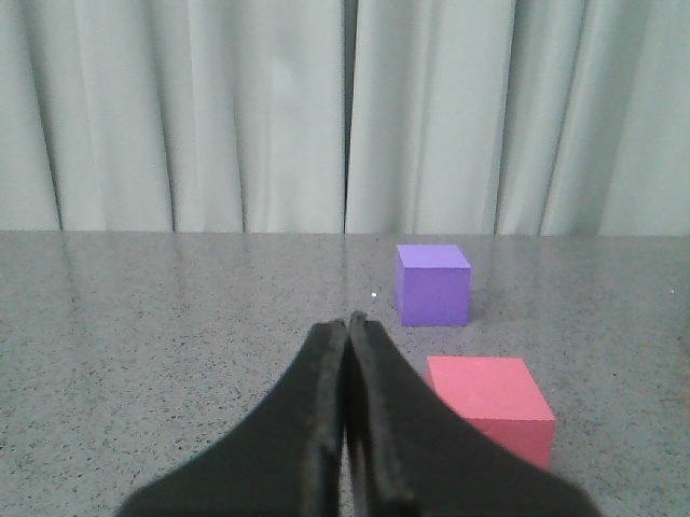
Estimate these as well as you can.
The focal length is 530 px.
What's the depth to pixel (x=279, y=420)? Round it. Roughly 8 cm from the viewpoint.
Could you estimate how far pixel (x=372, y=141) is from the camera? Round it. It's about 72 cm away.
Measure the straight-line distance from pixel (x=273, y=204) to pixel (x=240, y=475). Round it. About 70 cm.
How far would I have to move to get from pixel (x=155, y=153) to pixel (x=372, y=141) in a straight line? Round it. approx 29 cm
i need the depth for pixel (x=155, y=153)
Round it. Somewhere near 71 cm.
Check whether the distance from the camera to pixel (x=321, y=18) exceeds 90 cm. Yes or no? no
